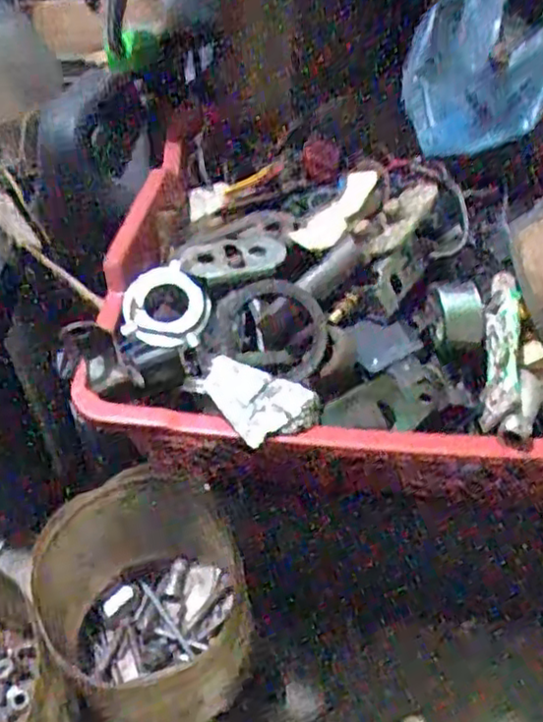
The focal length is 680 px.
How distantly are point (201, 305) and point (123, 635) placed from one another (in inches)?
12.45

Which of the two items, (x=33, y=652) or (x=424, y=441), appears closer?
(x=424, y=441)

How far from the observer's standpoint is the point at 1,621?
1.629 ft

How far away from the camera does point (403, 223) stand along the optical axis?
329 mm

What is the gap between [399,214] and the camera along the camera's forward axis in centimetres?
33.2

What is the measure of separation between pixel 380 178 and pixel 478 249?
0.063 meters

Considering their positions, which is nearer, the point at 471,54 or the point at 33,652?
the point at 471,54

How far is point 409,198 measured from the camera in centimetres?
33.9

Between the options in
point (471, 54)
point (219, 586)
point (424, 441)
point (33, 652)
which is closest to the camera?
point (424, 441)

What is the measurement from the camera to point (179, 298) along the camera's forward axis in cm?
33.7

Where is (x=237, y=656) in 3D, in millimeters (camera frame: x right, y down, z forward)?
(-25, 218, 502)

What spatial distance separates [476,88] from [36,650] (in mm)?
461

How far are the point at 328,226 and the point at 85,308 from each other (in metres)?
0.234

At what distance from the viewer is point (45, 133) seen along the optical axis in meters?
0.434

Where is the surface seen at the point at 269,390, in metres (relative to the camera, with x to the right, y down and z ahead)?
(-0.001, 0.013, 0.304)

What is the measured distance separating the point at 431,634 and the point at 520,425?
0.901 ft

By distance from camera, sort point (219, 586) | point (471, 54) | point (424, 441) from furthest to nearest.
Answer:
1. point (219, 586)
2. point (471, 54)
3. point (424, 441)

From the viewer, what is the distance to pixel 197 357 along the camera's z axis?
1.098 ft

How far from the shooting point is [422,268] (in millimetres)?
331

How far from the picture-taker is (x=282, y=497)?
0.518 metres

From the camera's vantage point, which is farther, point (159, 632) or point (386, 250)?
point (159, 632)

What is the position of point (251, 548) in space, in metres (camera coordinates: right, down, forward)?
(-0.015, 0.144, 0.522)

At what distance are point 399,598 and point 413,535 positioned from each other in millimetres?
47
